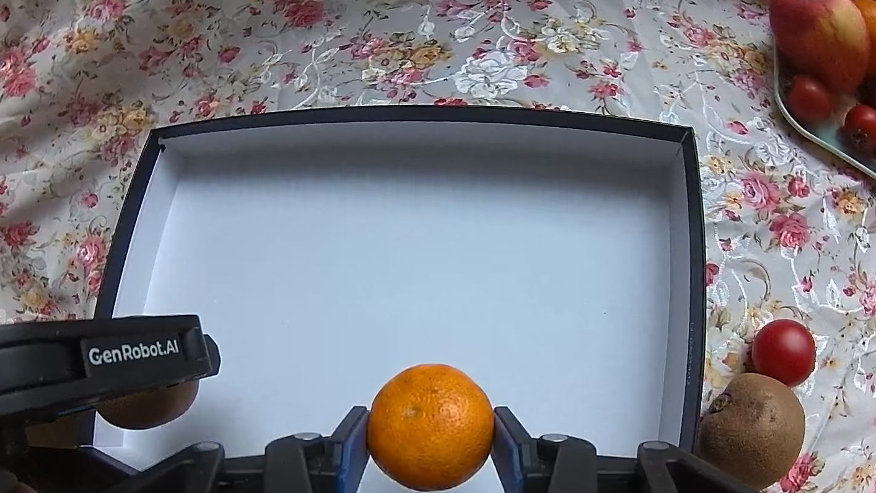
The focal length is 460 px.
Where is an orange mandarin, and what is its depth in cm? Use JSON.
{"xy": [430, 435], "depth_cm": 10.8}
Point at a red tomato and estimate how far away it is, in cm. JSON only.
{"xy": [784, 352], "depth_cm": 16.6}
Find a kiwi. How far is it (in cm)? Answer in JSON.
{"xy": [147, 408], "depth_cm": 16.2}
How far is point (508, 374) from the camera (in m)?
0.21
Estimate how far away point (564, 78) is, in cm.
24.9
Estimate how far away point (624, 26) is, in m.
0.25
